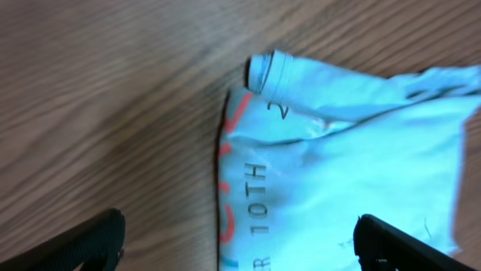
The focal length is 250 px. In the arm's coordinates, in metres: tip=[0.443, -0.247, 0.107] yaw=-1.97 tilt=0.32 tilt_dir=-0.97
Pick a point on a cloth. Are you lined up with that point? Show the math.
Cloth: at (343, 138)
Going straight down, the gripper lands at: (220, 162)
Gap right in the picture ≈ 0.090 m
Gap up in the picture ≈ 0.016 m
Picture right, in the arm's axes = (cos(yaw), sin(yaw)) = (cos(-1.97), sin(-1.97)) = (-0.389, -0.921)
Picture up, in the arm's axes = (-sin(yaw), cos(yaw)) = (0.921, -0.389)
Move = gap right × picture right + gap up × picture up = 0.090 × (-0.389, -0.921) + 0.016 × (0.921, -0.389) = (-0.020, -0.089) m
Target = tip + move = (0.443, -0.247) + (-0.020, -0.089) = (0.423, -0.336) m
Length of the move = √((-0.020)² + (-0.089)²) = 0.091 m
Lined up (within 0.02 m)? 0.091 ≥ 0.02, so no
